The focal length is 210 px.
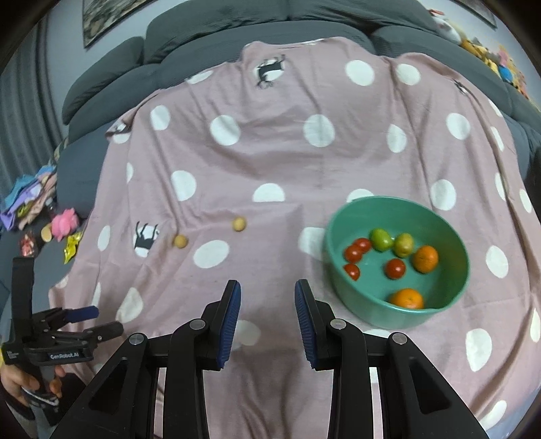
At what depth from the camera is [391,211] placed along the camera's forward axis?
0.30m

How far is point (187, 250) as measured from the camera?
388 millimetres

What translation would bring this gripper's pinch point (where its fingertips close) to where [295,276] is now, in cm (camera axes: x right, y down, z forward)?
(3.5, 2.5, 15.1)

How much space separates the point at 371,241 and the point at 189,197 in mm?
375

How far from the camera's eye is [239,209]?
41.7 cm

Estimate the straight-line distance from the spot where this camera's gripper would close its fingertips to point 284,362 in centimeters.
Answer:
10.8

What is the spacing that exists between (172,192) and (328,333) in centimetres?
44.8

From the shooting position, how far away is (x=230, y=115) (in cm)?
39.1

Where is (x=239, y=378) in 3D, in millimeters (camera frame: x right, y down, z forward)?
(-31, 157, 180)

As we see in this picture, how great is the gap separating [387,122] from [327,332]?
1.609 ft

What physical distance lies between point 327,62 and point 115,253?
62.6 cm

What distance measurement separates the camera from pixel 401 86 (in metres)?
0.34

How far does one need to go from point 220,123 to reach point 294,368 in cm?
45.3

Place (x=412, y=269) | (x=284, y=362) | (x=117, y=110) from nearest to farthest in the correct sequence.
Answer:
(x=284, y=362)
(x=412, y=269)
(x=117, y=110)

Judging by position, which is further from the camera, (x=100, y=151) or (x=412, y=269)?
(x=100, y=151)

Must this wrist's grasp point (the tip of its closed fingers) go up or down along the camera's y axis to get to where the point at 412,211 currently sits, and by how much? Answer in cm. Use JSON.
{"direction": "up", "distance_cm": 6.9}

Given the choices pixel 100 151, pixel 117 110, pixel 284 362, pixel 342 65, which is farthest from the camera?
pixel 117 110

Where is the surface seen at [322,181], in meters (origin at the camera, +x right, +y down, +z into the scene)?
(0.118, -0.111, 0.442)

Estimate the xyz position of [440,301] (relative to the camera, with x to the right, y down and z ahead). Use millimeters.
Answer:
(223, 91, 190)

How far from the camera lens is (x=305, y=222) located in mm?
346

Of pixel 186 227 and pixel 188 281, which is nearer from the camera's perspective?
pixel 188 281

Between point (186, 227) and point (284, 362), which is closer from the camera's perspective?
point (284, 362)

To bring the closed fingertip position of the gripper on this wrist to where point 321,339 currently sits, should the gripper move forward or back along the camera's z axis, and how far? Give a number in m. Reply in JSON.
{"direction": "back", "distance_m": 0.059}

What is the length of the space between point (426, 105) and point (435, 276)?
396 mm

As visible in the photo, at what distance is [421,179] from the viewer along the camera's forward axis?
1.202 feet

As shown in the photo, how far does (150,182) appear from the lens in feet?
1.39

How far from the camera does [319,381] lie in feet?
0.55
